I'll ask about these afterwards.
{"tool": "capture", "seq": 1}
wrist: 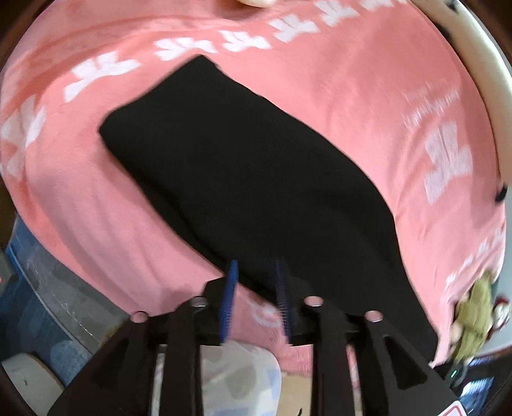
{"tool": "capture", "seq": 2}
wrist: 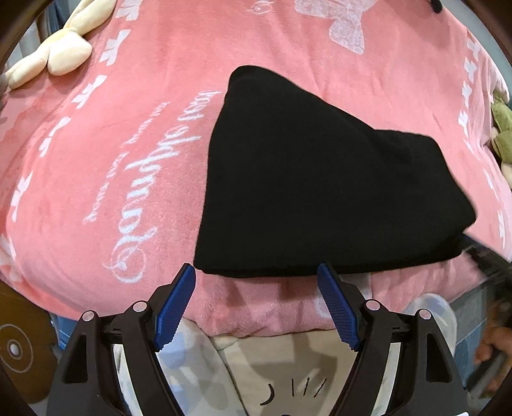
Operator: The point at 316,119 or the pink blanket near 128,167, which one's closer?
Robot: the point at 316,119
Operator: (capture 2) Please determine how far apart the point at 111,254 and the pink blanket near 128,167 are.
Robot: about 10.3 cm
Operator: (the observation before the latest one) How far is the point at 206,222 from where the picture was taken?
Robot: about 17.5 cm
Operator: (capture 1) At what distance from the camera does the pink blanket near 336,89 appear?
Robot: about 36.5 cm
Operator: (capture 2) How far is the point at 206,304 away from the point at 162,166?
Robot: about 15.2 cm
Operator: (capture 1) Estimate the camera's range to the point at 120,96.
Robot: about 16.1 cm
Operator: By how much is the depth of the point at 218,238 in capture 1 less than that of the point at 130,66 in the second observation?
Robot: 12.4 cm
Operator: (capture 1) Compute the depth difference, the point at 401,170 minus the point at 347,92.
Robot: about 6.4 cm
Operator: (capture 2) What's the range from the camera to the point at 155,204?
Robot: about 18.2 cm
